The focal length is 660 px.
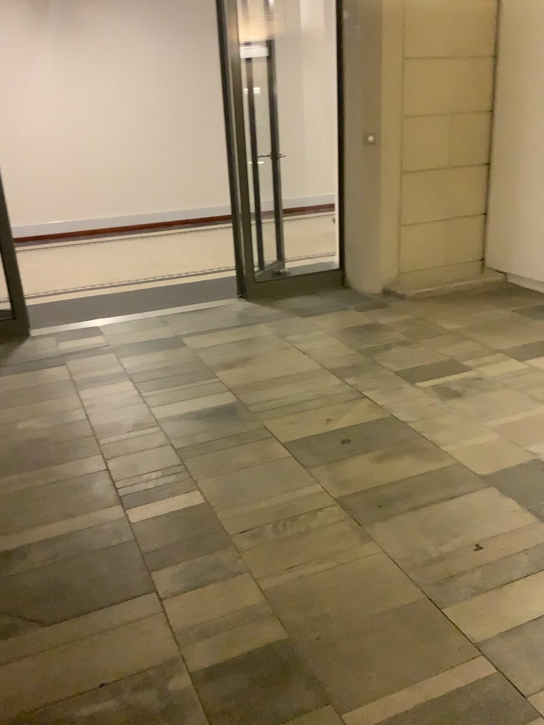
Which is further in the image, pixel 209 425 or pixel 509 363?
pixel 509 363

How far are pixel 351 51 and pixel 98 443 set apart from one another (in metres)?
3.58

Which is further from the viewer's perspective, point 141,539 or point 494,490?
point 494,490

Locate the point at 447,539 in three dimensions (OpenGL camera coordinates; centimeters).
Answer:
(61, -62, -230)

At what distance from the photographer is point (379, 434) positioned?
3054mm

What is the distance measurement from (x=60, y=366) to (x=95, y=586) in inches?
83.8

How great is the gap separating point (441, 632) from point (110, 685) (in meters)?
0.94

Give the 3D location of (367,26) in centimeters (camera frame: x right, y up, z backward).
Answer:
(69, 242, -468)

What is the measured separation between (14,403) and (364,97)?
10.8 ft

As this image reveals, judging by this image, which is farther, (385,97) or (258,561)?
(385,97)

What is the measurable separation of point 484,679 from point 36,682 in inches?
47.7

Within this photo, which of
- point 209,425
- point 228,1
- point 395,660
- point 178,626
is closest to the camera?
point 395,660

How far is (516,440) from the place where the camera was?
9.56 feet

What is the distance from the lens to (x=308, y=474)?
2758 millimetres

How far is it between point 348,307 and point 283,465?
231 centimetres

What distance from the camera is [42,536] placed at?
243 cm

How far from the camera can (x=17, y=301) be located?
15.0 feet

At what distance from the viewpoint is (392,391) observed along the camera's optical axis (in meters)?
3.48

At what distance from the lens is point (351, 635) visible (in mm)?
1912

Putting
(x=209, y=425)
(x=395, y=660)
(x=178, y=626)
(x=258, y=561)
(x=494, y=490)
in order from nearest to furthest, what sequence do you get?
(x=395, y=660), (x=178, y=626), (x=258, y=561), (x=494, y=490), (x=209, y=425)

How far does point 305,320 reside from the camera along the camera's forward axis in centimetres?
469

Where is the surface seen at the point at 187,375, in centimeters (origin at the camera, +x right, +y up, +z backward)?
(-49, -8, -381)

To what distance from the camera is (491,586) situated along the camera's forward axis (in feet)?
6.81
